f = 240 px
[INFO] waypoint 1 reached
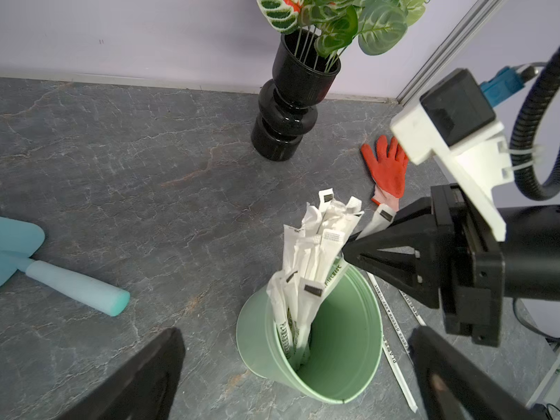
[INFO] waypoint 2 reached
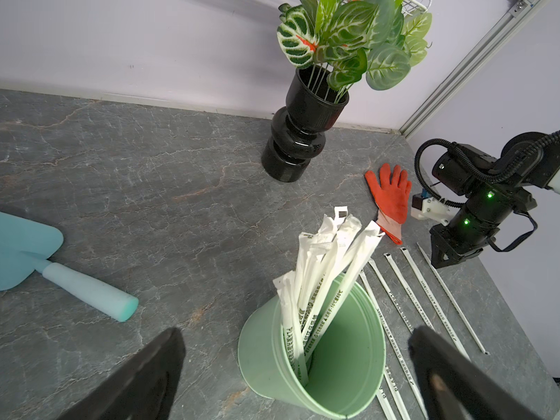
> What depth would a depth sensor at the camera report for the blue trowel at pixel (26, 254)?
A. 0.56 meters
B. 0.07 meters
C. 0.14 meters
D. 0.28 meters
D
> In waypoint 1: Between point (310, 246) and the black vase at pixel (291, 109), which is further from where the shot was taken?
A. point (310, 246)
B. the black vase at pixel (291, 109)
B
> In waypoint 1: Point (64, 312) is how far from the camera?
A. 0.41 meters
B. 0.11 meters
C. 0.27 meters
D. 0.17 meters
C
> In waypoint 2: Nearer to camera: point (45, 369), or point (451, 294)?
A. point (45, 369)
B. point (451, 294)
A
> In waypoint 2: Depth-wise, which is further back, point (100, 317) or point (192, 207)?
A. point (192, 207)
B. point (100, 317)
A
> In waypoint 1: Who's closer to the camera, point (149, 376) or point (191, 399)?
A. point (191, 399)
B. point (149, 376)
B
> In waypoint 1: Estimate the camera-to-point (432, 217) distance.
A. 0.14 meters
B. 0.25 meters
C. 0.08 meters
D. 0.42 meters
A
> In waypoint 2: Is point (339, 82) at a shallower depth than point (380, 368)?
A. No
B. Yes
A
